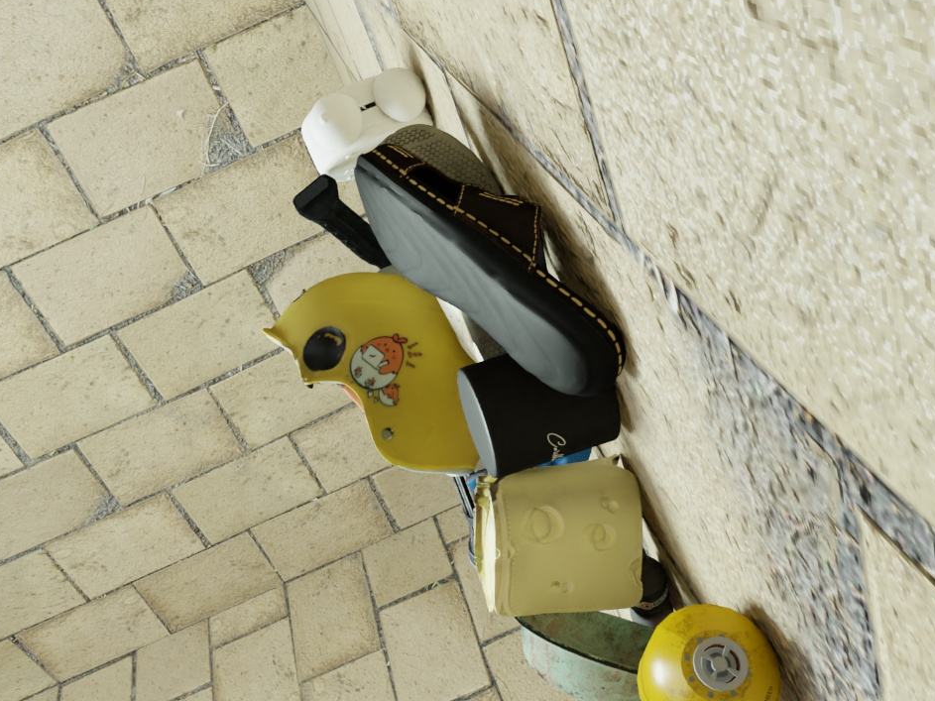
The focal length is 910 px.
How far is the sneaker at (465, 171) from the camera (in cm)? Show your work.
Opposite edges: (415, 124), (499, 355)
Actual size across the view ≈ 19.7 cm
Size in the image = √((499 - 415)² + (355 - 124)²) = 246 px
Depth = focal length · actual size / size in the image = 910 · 19.7 / 246 = 72.9 cm
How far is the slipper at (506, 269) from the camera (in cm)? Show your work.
Opposite edges: (359, 156), (623, 361)
Actual size across the view ≈ 22.0 cm
Size in the image = √((623 - 359)² + (361 - 156)²) = 334 px
Depth = focal length · actual size / size in the image = 910 · 22.0 / 334 = 59.9 cm
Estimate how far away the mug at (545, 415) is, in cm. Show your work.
Opposite edges: (471, 436), (615, 389)
Actual size across the view ≈ 10.5 cm
Size in the image = √((615 - 471)² + (436 - 389)²) = 151 px
Depth = focal length · actual size / size in the image = 910 · 10.5 / 151 = 63.3 cm
